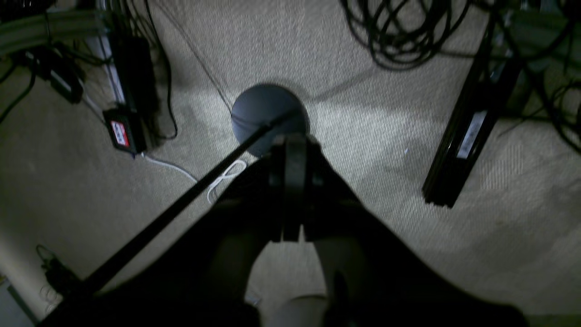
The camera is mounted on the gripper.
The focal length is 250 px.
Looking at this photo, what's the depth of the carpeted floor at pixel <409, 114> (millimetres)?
~228 mm
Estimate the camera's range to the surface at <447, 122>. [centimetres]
~22.1 cm
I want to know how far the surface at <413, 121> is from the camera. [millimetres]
~230 mm
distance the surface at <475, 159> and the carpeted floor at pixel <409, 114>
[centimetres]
~7.1 cm
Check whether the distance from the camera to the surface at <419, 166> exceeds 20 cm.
yes
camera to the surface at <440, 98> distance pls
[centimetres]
~21.3 cm
